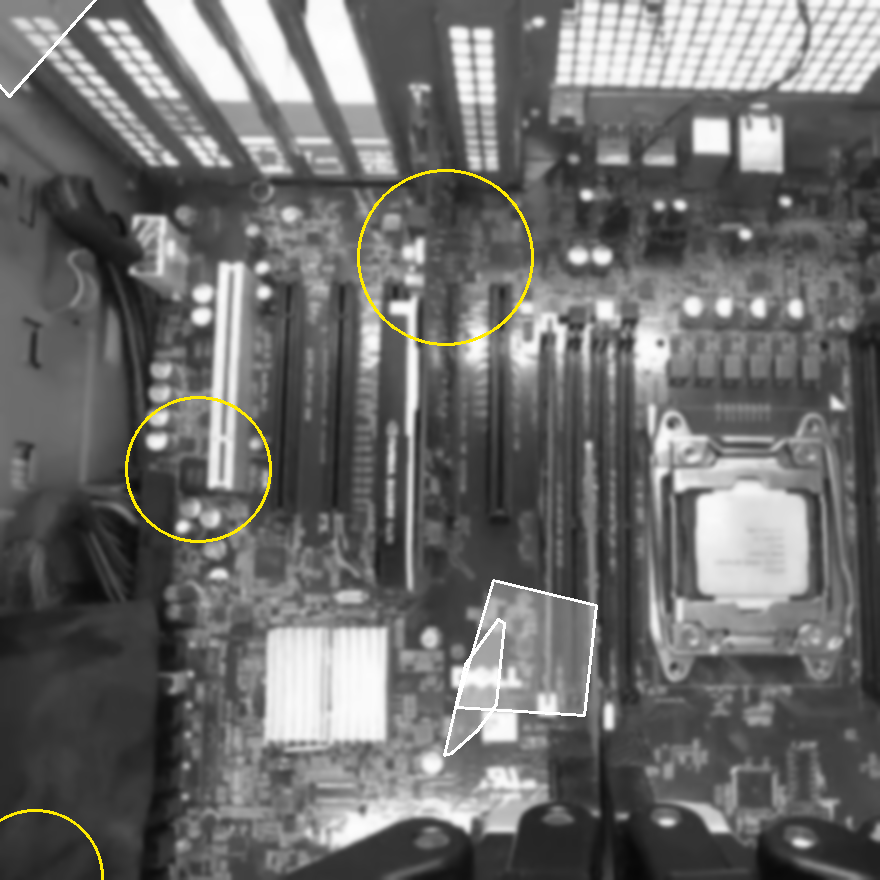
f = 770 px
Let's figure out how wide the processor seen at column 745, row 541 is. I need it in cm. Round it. 4
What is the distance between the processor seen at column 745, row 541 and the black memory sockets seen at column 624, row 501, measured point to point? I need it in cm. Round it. 5
